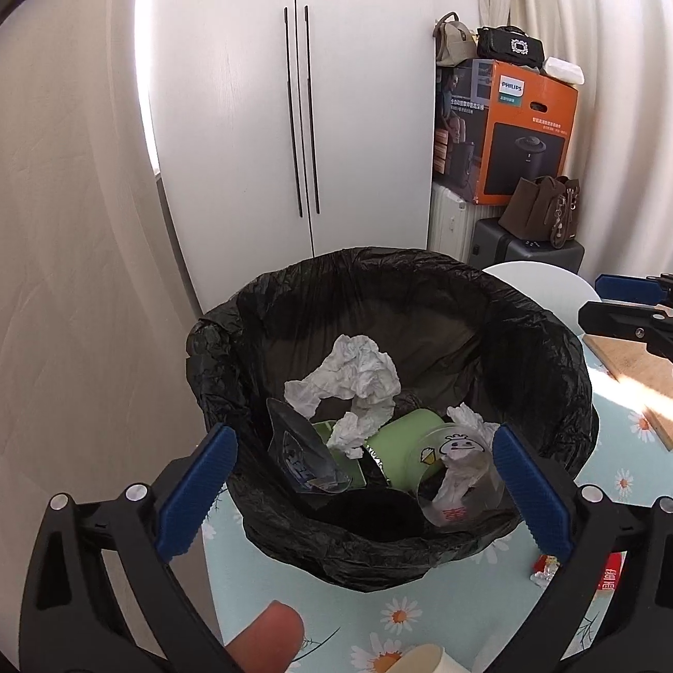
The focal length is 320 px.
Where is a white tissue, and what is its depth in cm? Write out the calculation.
Position in the image: (356, 372)
Edge pixels: (323, 362), (381, 426)
Apparent span = √((381 − 323)² + (426 − 362)²) = 86 px
Actual span ≈ 8.1 cm
Depth = focal length × actual span ÷ apparent span = 320 × 8.1 ÷ 86 = 30.1 cm
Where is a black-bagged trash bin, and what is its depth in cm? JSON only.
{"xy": [460, 335], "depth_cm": 29.3}
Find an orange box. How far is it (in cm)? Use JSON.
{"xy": [503, 117], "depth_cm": 76.6}
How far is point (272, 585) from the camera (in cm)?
22.0
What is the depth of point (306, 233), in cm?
114.9
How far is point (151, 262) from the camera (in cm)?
69.7
